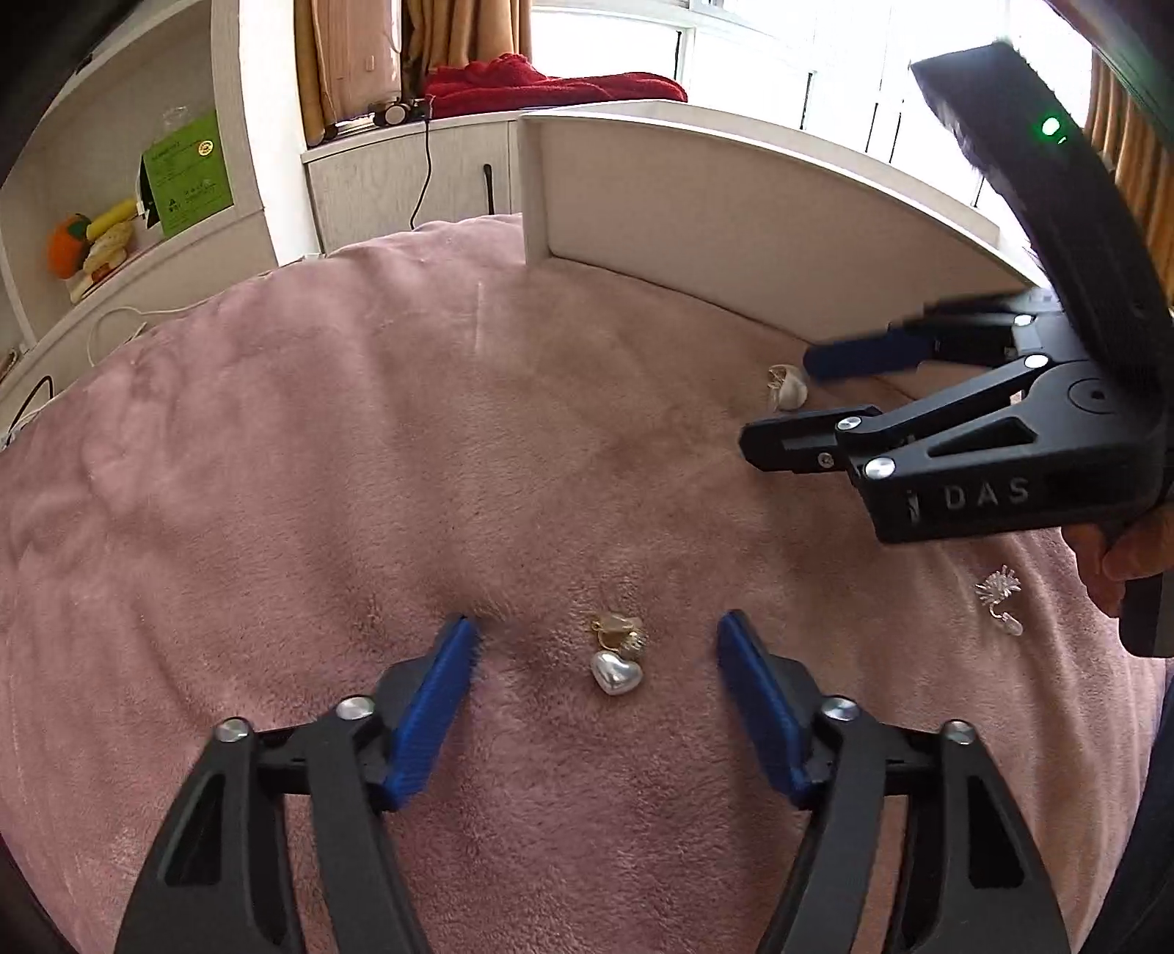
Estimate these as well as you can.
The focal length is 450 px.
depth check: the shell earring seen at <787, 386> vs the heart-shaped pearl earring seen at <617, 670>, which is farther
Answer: The shell earring
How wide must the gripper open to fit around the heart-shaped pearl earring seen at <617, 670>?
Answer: About 1.3cm
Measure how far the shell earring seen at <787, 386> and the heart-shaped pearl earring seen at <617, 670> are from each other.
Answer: About 13.5cm
